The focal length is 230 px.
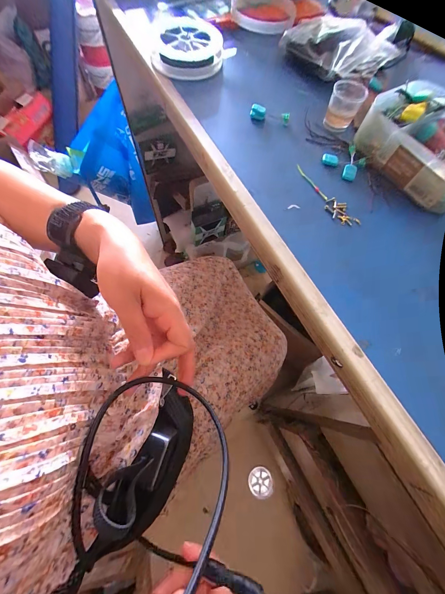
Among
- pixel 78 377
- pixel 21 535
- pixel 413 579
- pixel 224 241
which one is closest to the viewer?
pixel 21 535

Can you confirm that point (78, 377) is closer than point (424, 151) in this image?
Yes

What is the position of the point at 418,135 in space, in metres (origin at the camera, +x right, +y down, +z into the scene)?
(0.219, -0.181, 0.262)

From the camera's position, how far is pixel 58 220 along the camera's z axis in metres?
0.225

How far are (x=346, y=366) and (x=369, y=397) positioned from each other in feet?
0.091

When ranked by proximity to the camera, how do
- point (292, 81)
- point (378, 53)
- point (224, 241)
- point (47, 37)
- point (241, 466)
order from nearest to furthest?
1. point (378, 53)
2. point (292, 81)
3. point (224, 241)
4. point (241, 466)
5. point (47, 37)

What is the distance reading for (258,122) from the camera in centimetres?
31.3

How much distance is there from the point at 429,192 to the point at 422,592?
0.609 meters

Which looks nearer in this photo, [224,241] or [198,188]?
[198,188]

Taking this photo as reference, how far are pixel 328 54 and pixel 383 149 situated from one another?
18.2cm

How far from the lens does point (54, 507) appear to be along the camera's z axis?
0.141 metres

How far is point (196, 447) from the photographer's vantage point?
1.280 feet

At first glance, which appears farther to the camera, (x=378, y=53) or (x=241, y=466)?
(x=241, y=466)

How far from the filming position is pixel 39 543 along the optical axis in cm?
13.4

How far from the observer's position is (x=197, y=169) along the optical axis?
2.385 ft

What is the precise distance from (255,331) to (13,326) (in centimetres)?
39.8

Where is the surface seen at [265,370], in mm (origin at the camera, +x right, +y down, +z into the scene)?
(86, 145, 467)

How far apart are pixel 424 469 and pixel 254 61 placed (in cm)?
52.6

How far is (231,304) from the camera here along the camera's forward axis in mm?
537

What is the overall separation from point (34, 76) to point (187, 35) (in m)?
1.673

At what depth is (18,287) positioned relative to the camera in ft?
0.552

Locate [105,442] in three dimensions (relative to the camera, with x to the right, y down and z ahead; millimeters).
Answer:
(-102, 126, 205)

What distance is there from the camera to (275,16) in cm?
35.5
